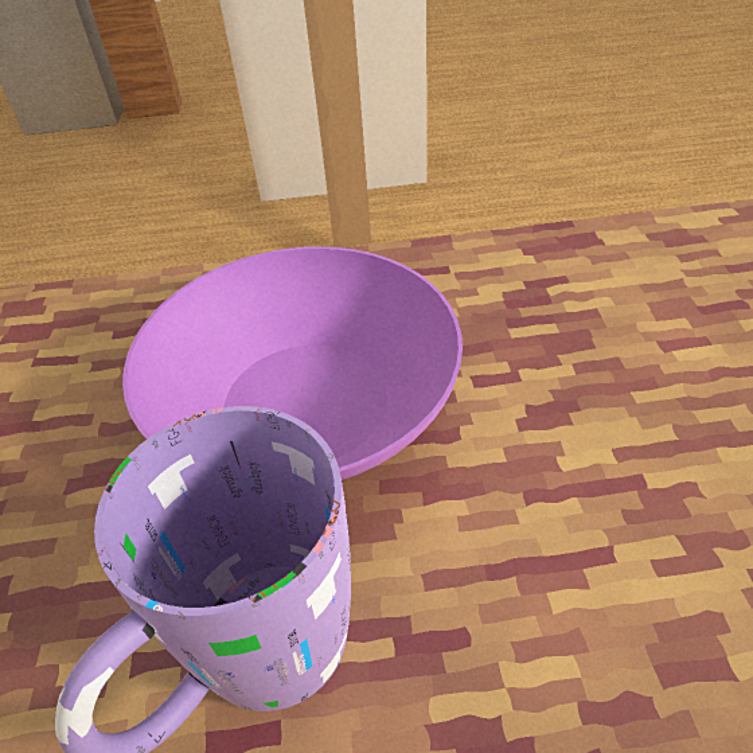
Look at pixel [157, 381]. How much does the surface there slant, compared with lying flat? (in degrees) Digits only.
51
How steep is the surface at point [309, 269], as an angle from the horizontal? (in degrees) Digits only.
59
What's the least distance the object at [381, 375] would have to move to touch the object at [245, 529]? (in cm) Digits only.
0.8
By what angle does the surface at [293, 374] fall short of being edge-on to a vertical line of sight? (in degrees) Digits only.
90
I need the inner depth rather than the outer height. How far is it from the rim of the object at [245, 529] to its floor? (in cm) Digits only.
9.8
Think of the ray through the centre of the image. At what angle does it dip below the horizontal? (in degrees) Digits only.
45
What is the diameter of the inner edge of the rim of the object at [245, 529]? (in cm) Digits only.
7.2
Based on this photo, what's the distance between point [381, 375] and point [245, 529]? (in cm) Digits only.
13.1
